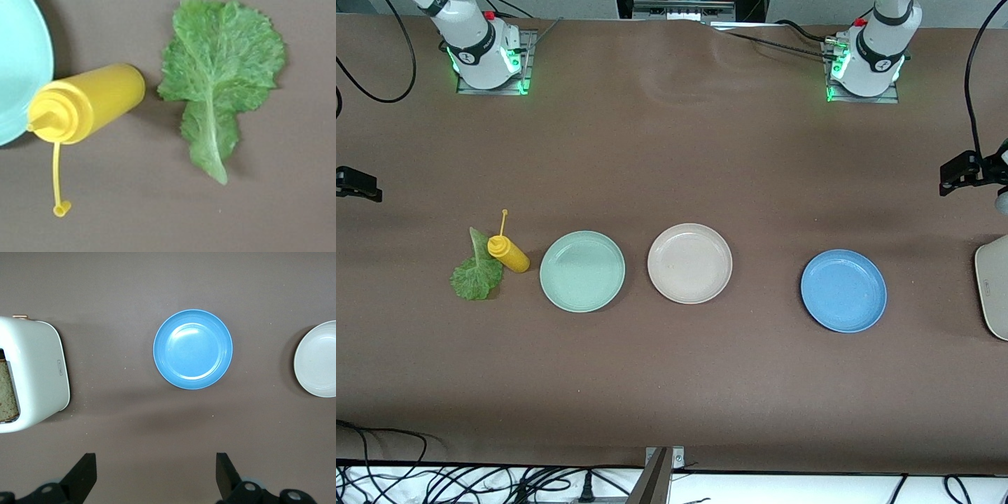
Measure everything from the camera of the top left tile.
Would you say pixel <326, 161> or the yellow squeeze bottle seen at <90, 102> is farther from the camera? pixel <326, 161>
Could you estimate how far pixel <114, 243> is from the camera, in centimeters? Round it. around 56 centimeters
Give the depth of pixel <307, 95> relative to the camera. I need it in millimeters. around 466 millimeters
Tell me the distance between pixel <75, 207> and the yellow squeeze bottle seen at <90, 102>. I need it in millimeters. around 214 millimeters
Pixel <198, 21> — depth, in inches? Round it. around 18 inches
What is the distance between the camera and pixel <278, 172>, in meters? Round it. around 0.49 meters
